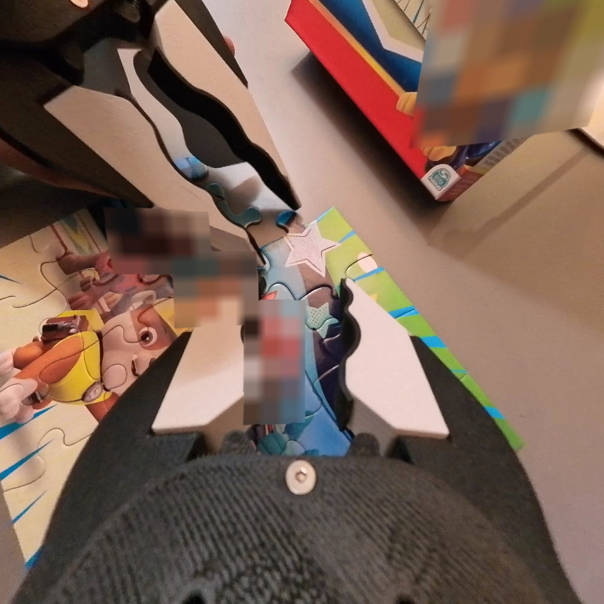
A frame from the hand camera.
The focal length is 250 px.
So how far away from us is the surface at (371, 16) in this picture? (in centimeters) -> Maybe 14.9 cm.
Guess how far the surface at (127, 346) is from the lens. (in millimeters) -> 146 mm from the camera.
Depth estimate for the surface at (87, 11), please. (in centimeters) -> 8.5 cm from the camera.
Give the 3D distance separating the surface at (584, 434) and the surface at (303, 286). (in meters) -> The distance is about 0.175 m.
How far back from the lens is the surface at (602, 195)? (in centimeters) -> Maybe 17.9 cm.
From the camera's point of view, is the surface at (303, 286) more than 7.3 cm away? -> yes
